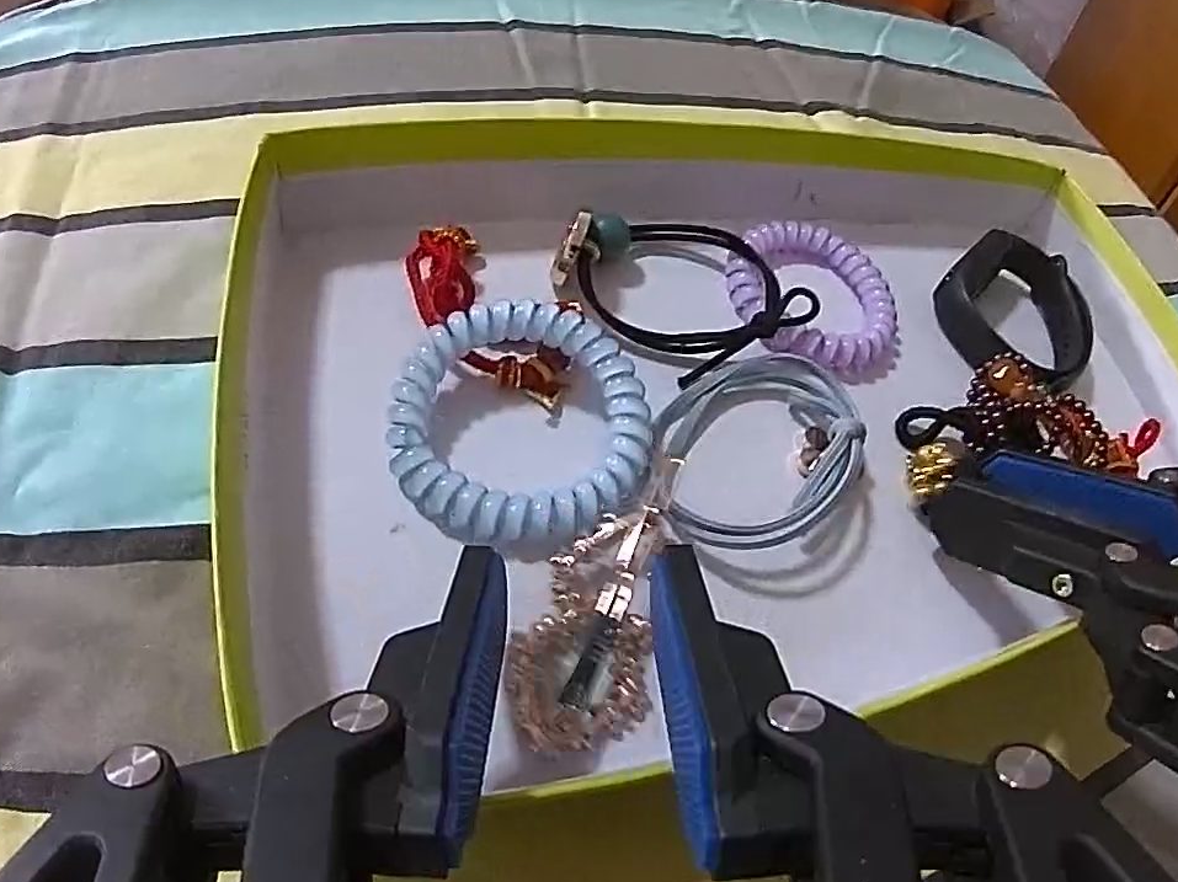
Which of the black wristband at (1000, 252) or the light blue coil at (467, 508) could the wrist camera touch with a longer straight move?
The black wristband
To guard the black wristband against a sideways collision with the light blue coil, on which side of the black wristband should a bumper go, right or left?
Left
If the black wristband were pushed a little toward the left edge of the frame, would it get farther from the centre?
No
Reading the picture upward from its lower edge, which comes last, the light blue coil or the black wristband?
The black wristband
